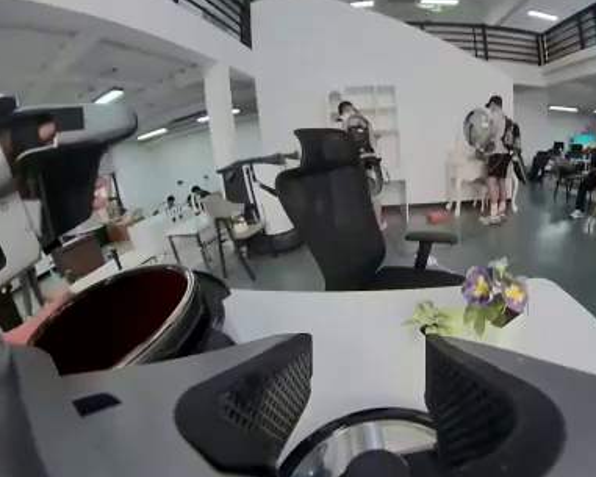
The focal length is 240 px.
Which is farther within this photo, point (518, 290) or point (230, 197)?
point (230, 197)

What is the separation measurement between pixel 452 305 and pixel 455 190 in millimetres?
3243

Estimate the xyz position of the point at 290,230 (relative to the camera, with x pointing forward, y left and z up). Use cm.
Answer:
(273.3, 9.0, 8.7)

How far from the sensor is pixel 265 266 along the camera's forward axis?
2564 mm

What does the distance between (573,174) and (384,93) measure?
384.3cm

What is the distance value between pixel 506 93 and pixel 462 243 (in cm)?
263.6

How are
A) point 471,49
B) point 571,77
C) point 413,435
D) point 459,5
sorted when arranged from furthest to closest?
1. point 459,5
2. point 471,49
3. point 571,77
4. point 413,435

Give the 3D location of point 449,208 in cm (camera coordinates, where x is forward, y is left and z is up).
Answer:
(309.4, -229.5, 44.0)

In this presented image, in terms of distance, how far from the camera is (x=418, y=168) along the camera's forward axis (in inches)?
121.33

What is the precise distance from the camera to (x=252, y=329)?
48.9 centimetres

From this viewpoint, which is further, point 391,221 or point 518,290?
point 391,221

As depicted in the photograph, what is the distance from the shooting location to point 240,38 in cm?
326.1

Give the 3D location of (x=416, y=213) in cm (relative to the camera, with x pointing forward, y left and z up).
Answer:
(324.4, -177.6, 36.9)

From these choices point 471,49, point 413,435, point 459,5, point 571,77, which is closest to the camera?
point 413,435

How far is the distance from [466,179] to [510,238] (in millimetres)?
1104

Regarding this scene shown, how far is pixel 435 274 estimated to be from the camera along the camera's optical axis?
3.196ft

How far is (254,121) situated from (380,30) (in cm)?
411.5

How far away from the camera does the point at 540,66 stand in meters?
2.483

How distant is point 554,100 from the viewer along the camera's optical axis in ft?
9.845

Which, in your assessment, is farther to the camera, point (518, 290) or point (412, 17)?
point (412, 17)

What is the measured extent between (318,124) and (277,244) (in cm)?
190.5

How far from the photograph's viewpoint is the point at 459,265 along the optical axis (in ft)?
5.970

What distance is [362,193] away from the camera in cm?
101.9
